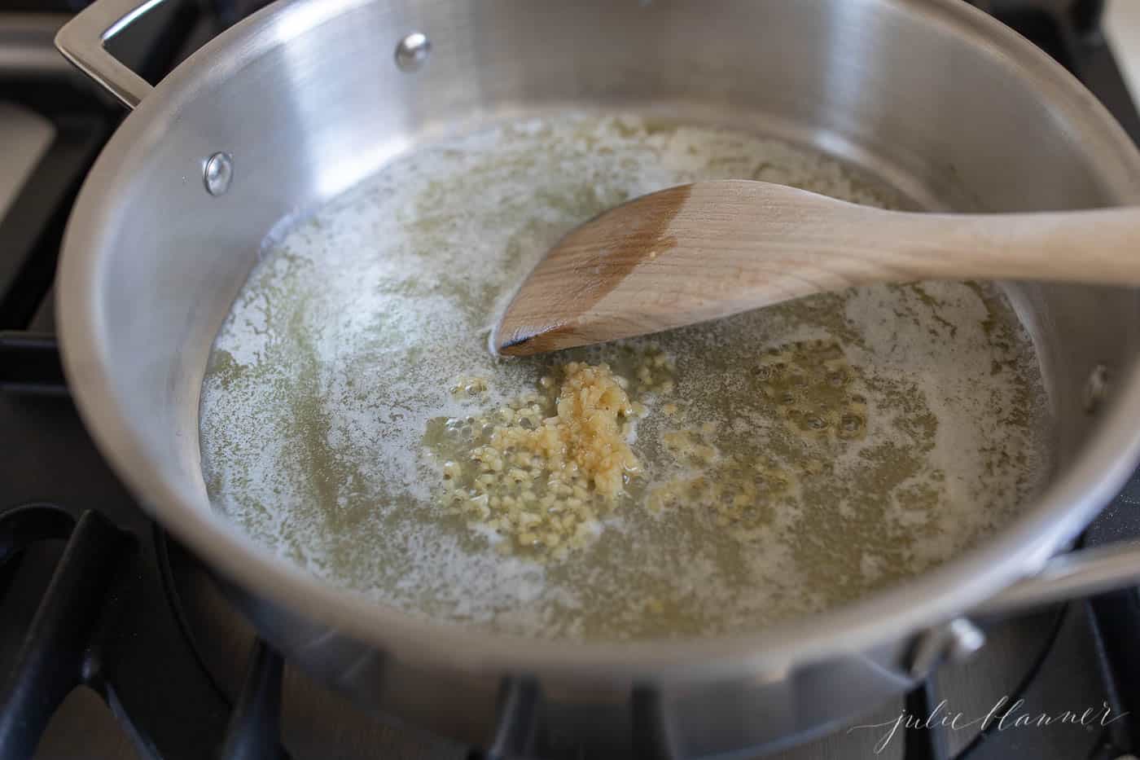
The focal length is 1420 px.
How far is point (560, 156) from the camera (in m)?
0.496
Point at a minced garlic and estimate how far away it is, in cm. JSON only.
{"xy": [549, 460], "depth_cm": 39.7}
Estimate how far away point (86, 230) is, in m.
0.370
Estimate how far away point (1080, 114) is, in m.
0.400
